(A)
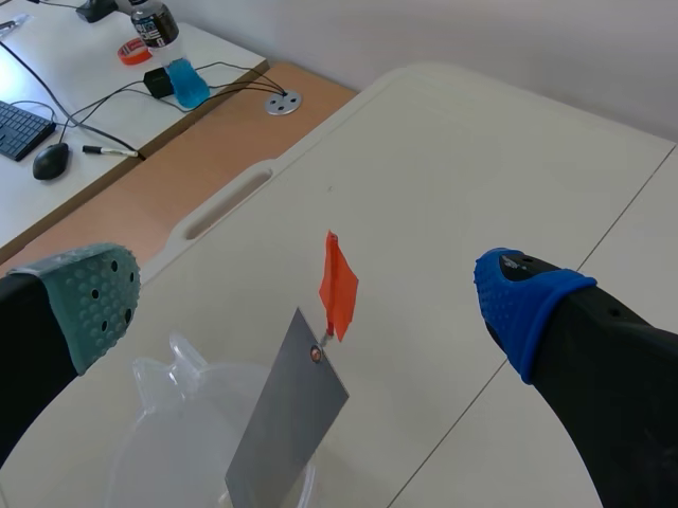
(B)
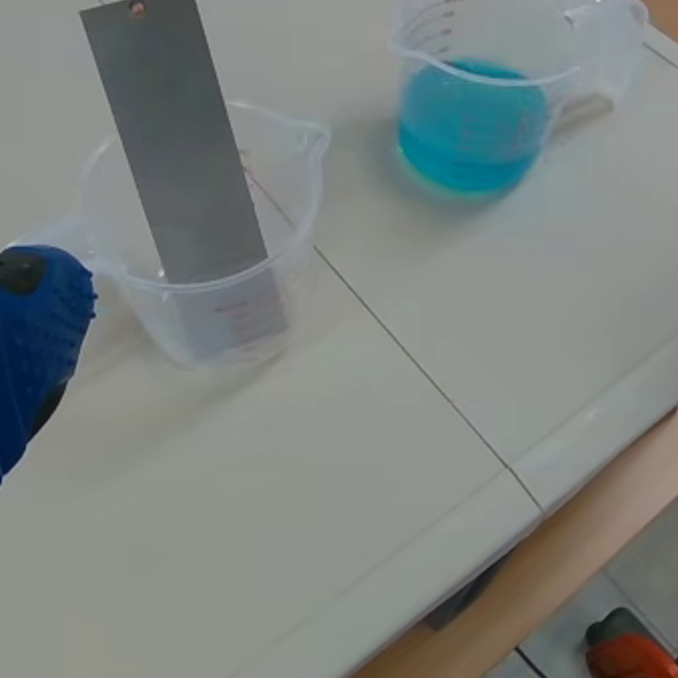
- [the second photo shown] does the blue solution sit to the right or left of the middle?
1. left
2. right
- 2.
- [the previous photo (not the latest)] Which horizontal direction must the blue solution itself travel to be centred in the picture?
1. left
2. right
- 2.
